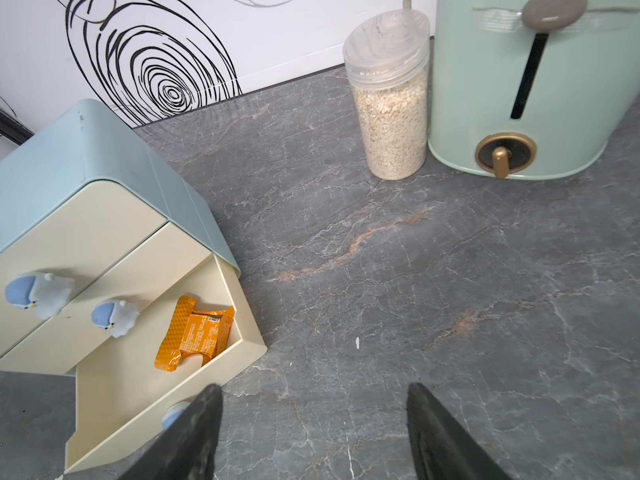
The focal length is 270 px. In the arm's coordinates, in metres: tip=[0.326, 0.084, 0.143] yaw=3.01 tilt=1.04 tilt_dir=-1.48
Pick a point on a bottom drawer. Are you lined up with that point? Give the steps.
Bottom drawer: at (127, 392)
Where the gripper would land if lowered vertically: (377, 402)
Gap right in the image ≈ -0.255 m
Gap up in the image ≈ 0.007 m
Image right, in the arm's axes = (cos(yaw), sin(yaw)) = (cos(3.01), sin(3.01)) = (-0.991, 0.131)
Image up, in the arm's axes = (-sin(yaw), cos(yaw)) = (-0.131, -0.991)
Move = gap right × image right + gap up × image up = -0.255 × (-0.991, 0.131) + 0.007 × (-0.131, -0.991) = (0.252, -0.040) m
Goal = tip + move = (0.326, 0.084) + (0.252, -0.040) = (0.578, 0.044) m
Distance to move = √(0.252² + (-0.040)²) = 0.255 m
Lined up (within 0.02 m)? 0.255 ≥ 0.02, so no
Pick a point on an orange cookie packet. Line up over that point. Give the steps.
Orange cookie packet: at (199, 331)
Where the gripper would land if lowered vertically: (377, 402)
Gap right in the image ≈ -0.162 m
Gap up in the image ≈ 0.055 m
Image right, in the arm's axes = (cos(yaw), sin(yaw)) = (cos(3.01), sin(3.01)) = (-0.991, 0.131)
Image up, in the arm's axes = (-sin(yaw), cos(yaw)) = (-0.131, -0.991)
Move = gap right × image right + gap up × image up = -0.162 × (-0.991, 0.131) + 0.055 × (-0.131, -0.991) = (0.153, -0.076) m
Goal = tip + move = (0.326, 0.084) + (0.153, -0.076) = (0.479, 0.008) m
Distance to move = √(0.153² + (-0.076)²) = 0.171 m
Lined up already (within 0.02 m)? 0.171 ≥ 0.02, so no
